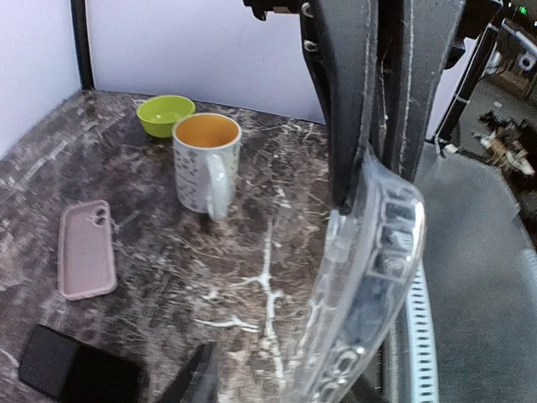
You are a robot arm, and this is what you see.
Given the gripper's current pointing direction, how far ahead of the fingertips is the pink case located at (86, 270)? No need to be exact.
19 centimeters or so.
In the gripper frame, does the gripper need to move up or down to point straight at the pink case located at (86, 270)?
It's down in the gripper's frame.
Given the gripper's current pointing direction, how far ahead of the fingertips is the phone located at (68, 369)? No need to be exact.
7 centimeters or so.
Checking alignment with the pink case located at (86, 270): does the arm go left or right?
Should be left.
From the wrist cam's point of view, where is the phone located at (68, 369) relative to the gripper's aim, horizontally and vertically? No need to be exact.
I'd say 21 centimeters left and 16 centimeters down.
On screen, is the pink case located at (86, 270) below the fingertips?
No.
